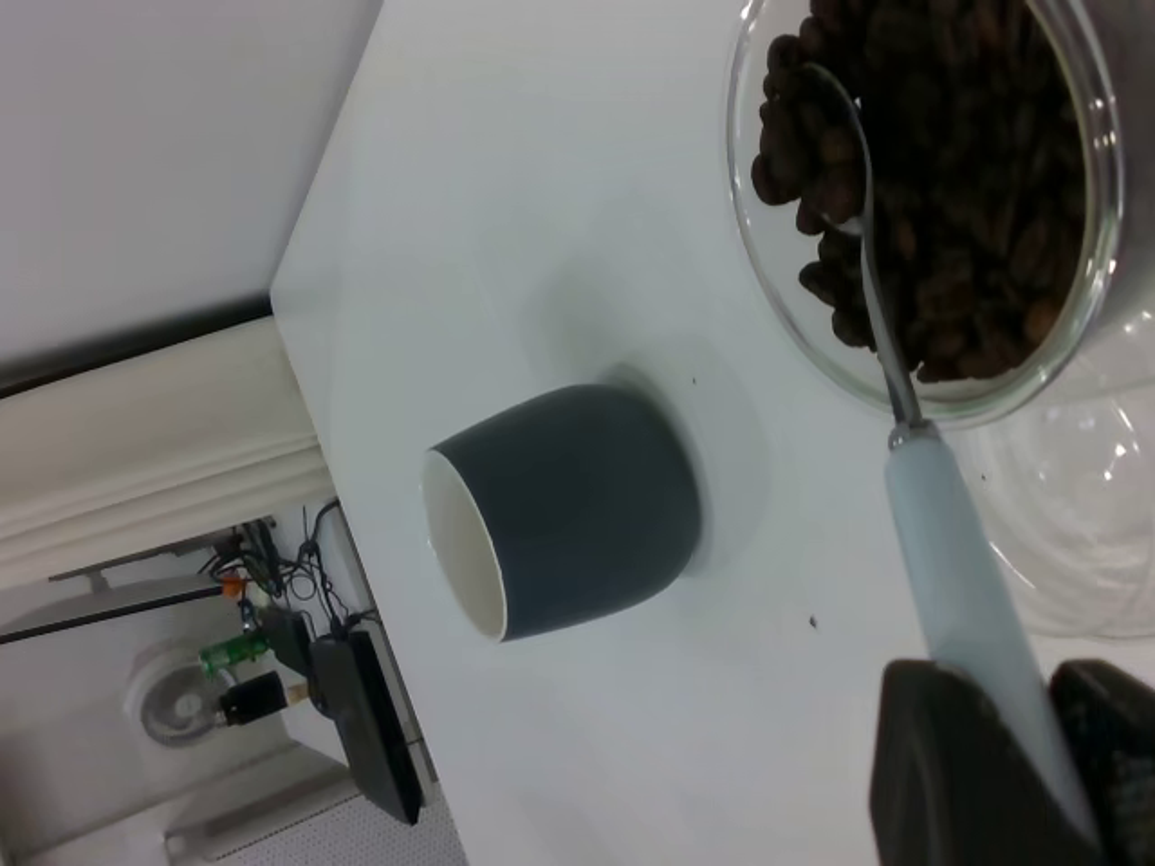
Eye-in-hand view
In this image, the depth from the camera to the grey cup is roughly 0.408 metres.
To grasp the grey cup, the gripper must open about 0.114 metres.
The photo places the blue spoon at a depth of 0.144 metres.
